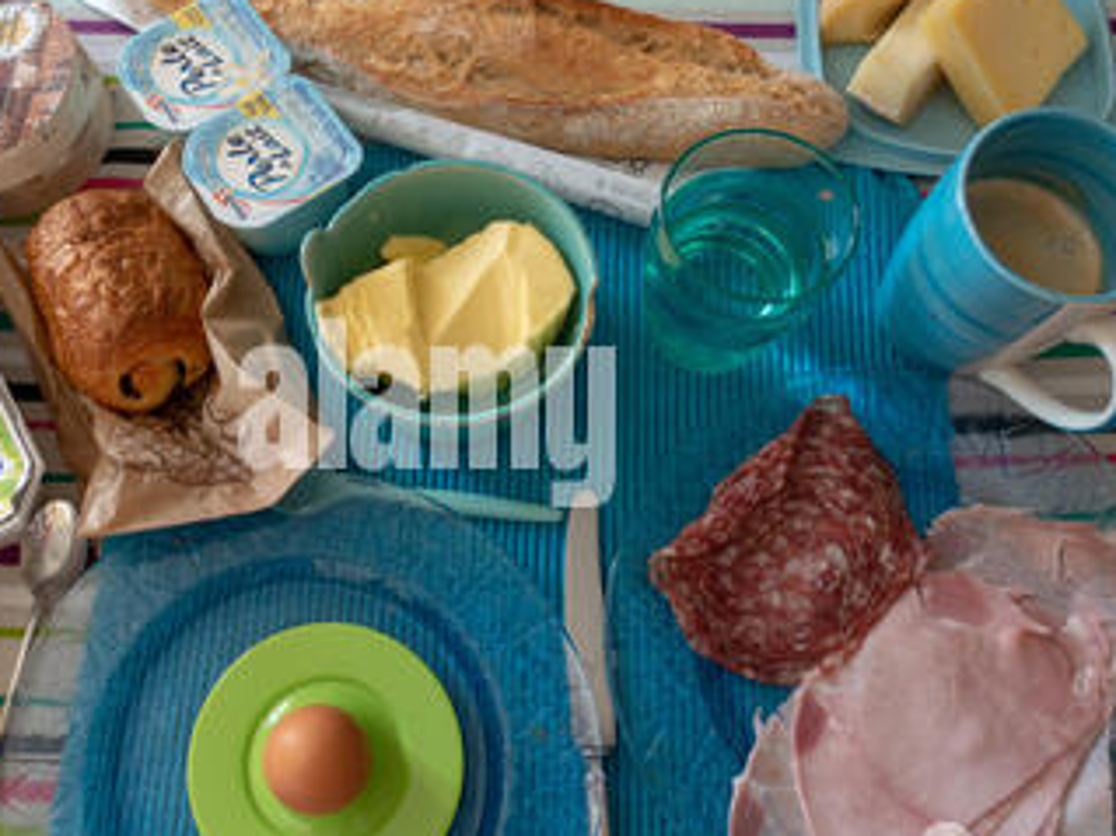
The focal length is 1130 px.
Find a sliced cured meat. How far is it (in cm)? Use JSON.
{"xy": [942, 743], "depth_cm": 42.9}
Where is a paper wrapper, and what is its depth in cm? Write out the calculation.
Position in the image: (197, 421)
Endpoints: (148, 173), (218, 515)
Size in the image = sqrt((218 - 148)^2 + (515 - 173)^2) = 349 px
Real size: about 15.2 cm
Depth = focal length * real size / size in the image = 1130 * 15.2 / 349 = 49.2 cm
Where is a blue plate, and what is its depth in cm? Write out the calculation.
Position in the image: (176, 652)
Endpoints: (1, 764), (568, 694)
Size in the image = sqrt((568 - 1)^2 + (764 - 694)^2) = 571 px
Real size: about 23.3 cm
Depth = focal length * real size / size in the image = 1130 * 23.3 / 571 = 46.1 cm
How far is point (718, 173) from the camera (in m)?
0.48
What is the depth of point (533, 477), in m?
0.50
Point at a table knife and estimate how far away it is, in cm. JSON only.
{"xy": [592, 704], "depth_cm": 44.2}
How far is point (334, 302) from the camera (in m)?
0.47
